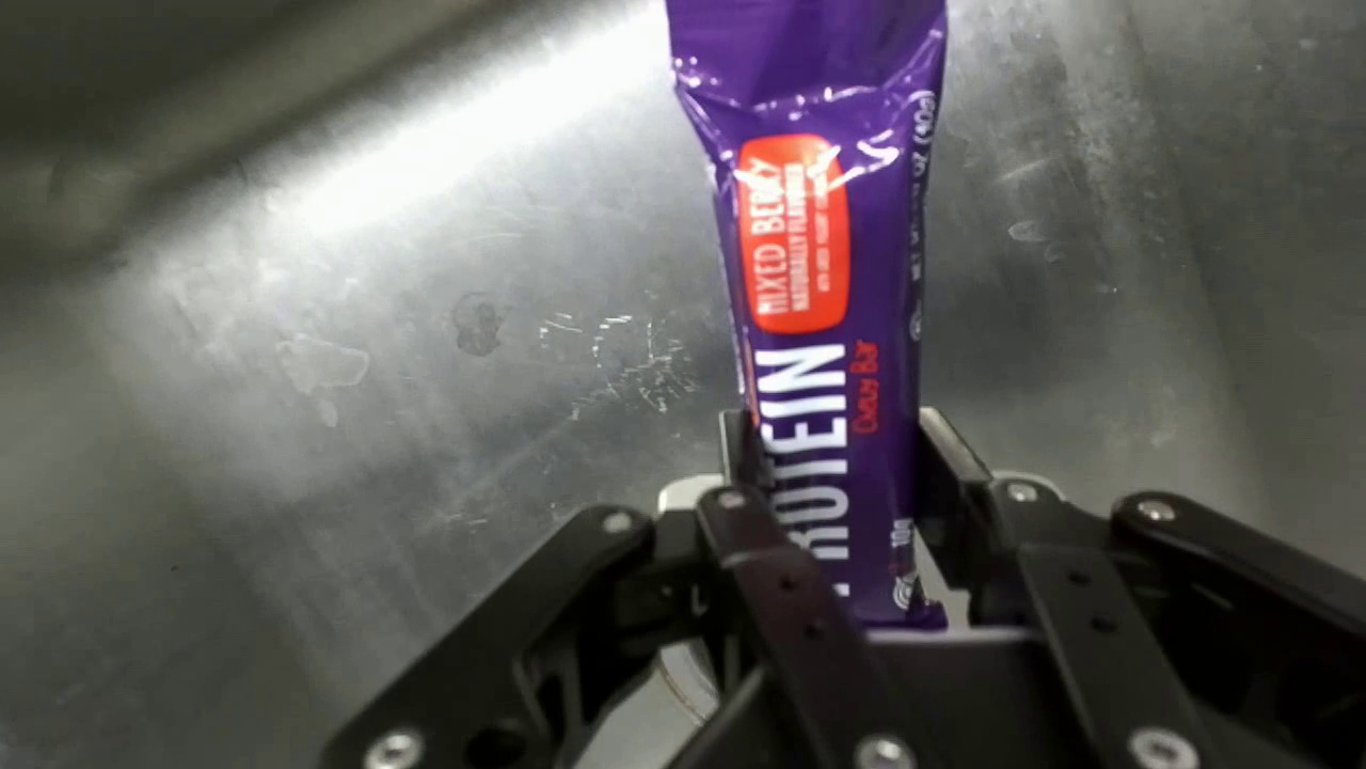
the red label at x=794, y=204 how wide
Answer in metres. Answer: 0.02 metres
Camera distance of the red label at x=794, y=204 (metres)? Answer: 0.13 metres
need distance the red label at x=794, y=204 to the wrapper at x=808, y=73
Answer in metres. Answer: 0.02 metres
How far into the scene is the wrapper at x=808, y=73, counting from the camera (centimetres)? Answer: 13 centimetres
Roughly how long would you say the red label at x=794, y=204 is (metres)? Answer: 0.03 metres
